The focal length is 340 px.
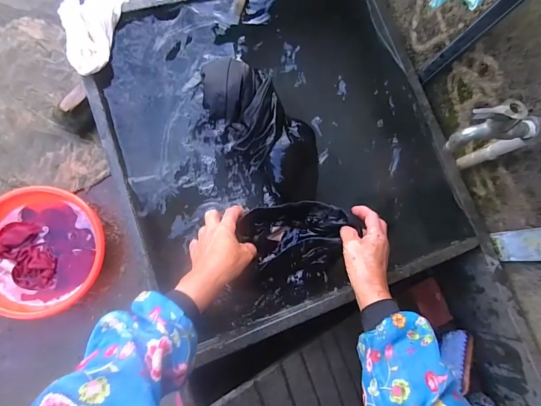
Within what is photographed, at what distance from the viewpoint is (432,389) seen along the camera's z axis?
13.11 inches

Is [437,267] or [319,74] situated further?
[319,74]

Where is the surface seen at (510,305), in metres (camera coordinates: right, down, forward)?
(0.398, 0.170, 0.572)

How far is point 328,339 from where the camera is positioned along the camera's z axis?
56.9 centimetres

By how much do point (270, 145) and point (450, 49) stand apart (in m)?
0.316

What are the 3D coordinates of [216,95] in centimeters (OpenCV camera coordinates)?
(-8.4, -16.5, 52.2)

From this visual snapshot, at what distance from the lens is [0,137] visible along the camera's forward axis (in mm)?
1089

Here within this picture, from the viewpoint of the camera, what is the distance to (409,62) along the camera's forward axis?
0.609m

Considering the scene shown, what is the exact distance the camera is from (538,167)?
0.485 meters

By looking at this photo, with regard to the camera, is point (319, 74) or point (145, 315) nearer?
point (145, 315)

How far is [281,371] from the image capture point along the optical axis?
0.514m

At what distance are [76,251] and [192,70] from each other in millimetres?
762

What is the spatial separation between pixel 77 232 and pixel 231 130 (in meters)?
0.752

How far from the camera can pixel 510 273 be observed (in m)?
0.598

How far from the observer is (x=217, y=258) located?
43.6 cm

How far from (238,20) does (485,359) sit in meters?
0.765

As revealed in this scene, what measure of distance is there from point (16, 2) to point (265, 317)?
133.5 centimetres

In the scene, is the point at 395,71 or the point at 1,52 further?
the point at 1,52

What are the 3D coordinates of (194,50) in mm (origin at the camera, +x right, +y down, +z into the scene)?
(-124, -249, 552)

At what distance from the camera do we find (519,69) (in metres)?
0.462

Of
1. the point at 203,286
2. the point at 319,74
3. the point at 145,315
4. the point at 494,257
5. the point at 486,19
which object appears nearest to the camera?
the point at 145,315

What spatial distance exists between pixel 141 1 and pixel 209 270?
1.437ft

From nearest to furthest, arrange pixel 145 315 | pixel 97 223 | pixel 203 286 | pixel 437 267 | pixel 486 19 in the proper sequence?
pixel 145 315
pixel 203 286
pixel 486 19
pixel 437 267
pixel 97 223
